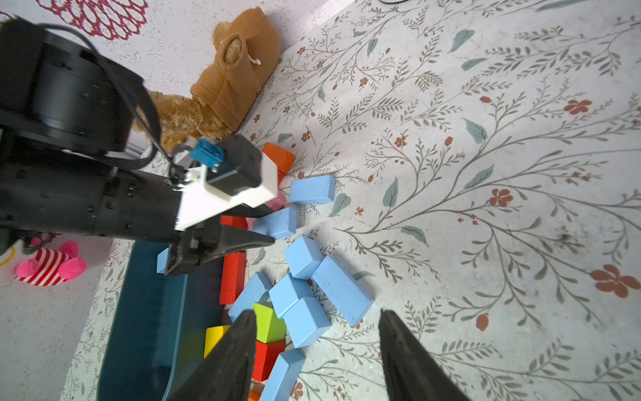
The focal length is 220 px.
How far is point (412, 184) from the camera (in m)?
0.23
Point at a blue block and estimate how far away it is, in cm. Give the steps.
Location: (308, 323)
Edge pixels: (288, 330), (324, 311)
Size in the image = √((324 − 288)² + (330 − 311)²) = 41 px
True size ≈ 3.9 cm
Distance = focal length × true size ÷ size in the image = 220 × 3.9 ÷ 41 = 20.9 cm
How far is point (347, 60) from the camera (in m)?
0.35
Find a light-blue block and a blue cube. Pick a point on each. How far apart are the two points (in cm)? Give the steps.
Light-blue block: at (346, 293), depth ≈ 21.6 cm
Blue cube: at (290, 288), depth ≈ 23.1 cm
Difference across the image ≈ 5.5 cm
Depth difference = 23.1 − 21.6 = 1.5 cm
Distance = √(difference across the image² + depth difference²) = √(5.5² + 1.5²) = 5.7 cm
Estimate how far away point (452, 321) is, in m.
0.18
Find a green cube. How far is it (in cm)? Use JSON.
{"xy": [270, 326], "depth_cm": 23.1}
